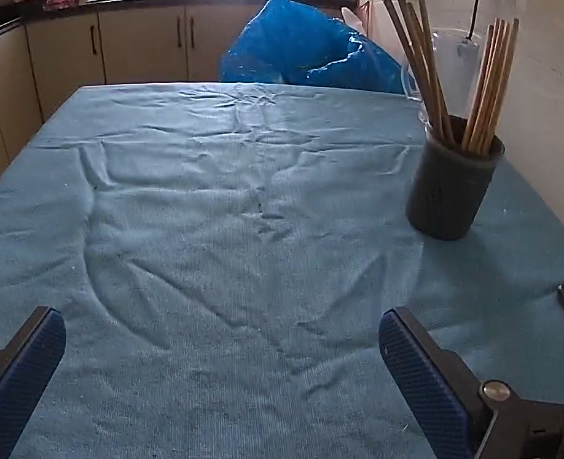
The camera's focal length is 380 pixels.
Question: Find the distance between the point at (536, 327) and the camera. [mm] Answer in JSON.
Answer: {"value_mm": 277}

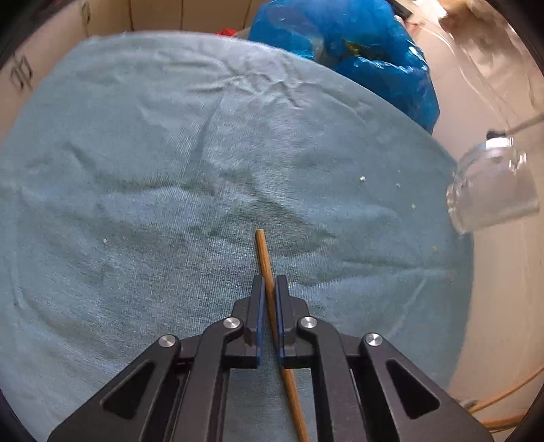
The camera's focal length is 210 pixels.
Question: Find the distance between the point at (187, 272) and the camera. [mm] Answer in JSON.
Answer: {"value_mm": 117}

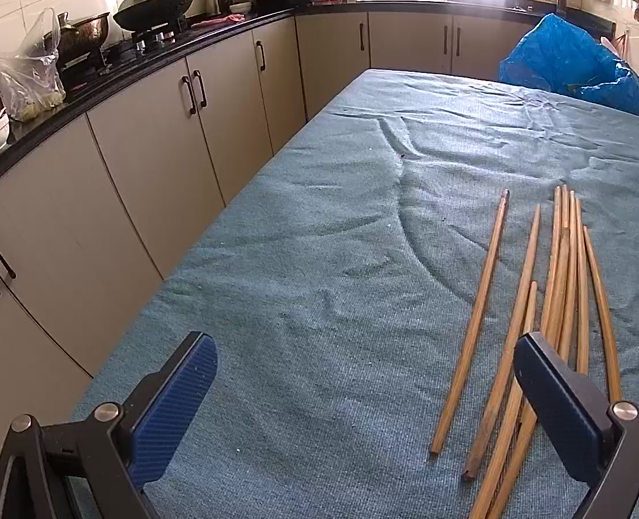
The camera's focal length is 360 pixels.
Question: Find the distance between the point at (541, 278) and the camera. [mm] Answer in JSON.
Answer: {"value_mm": 221}

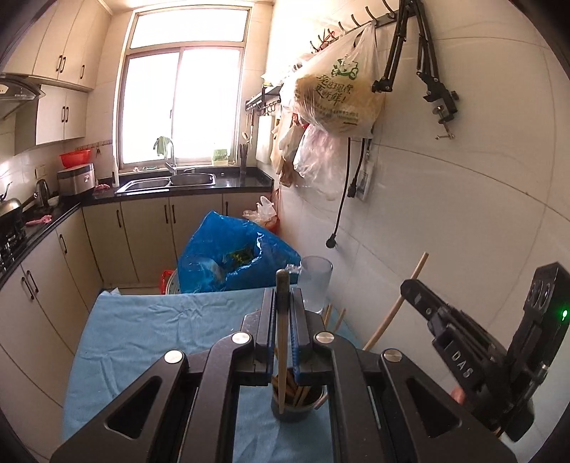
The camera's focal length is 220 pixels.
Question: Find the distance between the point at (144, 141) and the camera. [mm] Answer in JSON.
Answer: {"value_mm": 1576}

